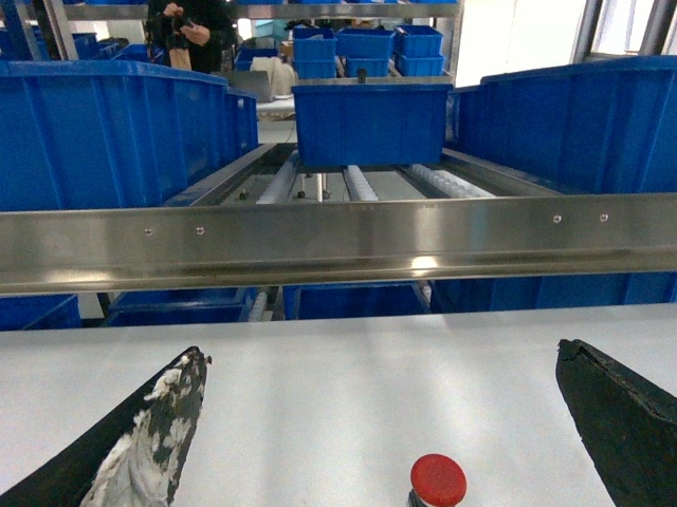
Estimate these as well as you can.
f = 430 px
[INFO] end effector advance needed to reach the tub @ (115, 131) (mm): 375
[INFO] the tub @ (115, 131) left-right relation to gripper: left
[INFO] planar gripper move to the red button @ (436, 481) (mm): right 51 / down 202
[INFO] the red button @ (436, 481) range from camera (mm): 288
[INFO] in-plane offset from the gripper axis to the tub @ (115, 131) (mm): left 246 / down 34
